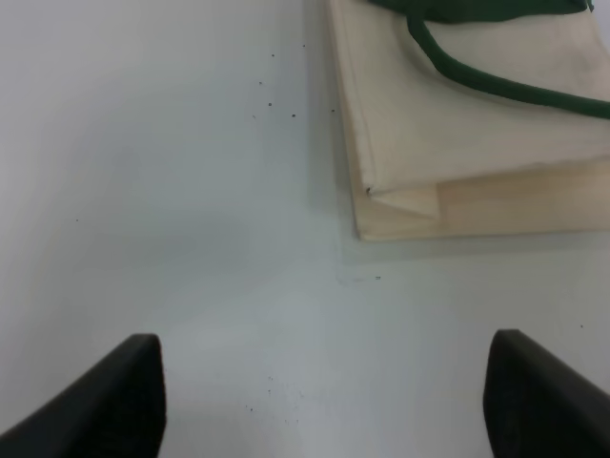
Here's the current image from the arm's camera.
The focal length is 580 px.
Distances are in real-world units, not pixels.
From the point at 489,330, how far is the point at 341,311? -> 99 millimeters
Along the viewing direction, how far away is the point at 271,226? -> 425 millimeters
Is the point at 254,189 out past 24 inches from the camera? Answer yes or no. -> No
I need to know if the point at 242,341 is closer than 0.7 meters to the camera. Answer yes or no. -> Yes
